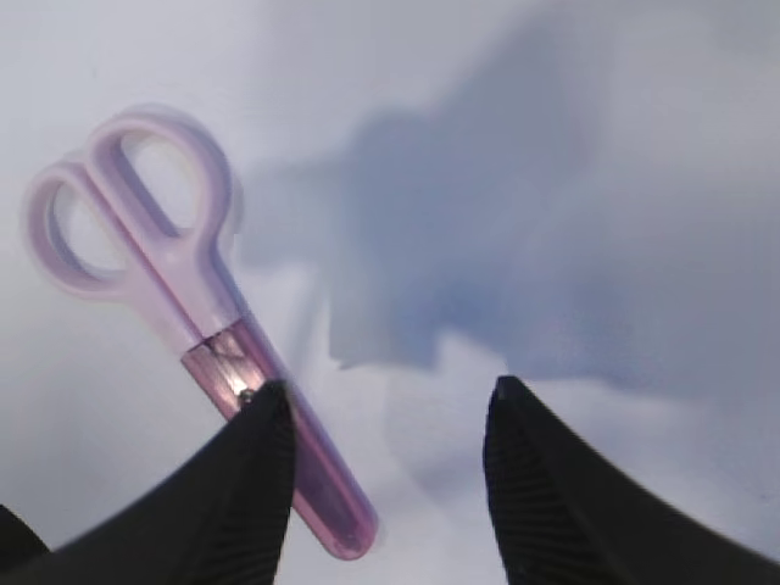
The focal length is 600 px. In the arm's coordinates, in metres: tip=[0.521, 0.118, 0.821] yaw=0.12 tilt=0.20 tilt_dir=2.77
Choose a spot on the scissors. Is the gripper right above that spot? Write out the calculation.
Scissors: at (174, 280)
Where the gripper would land: (404, 338)
Offset right in the picture ≈ -0.059 m
Offset up in the picture ≈ 0.011 m
Picture right, in the arm's axes = (cos(yaw), sin(yaw)) = (cos(0.12), sin(0.12)) = (0.993, 0.120)
Picture up, in the arm's axes = (-sin(yaw), cos(yaw)) = (-0.120, 0.993)
Move = offset right × picture right + offset up × picture up = -0.059 × (0.993, 0.120) + 0.011 × (-0.120, 0.993) = (-0.060, 0.004) m
Goal = tip + move = (0.521, 0.118) + (-0.060, 0.004) = (0.461, 0.122) m
Length of the move = √((-0.060)² + 0.004²) = 0.060 m
Lined up (within 0.02 m)? 0.060 ≥ 0.02, so no
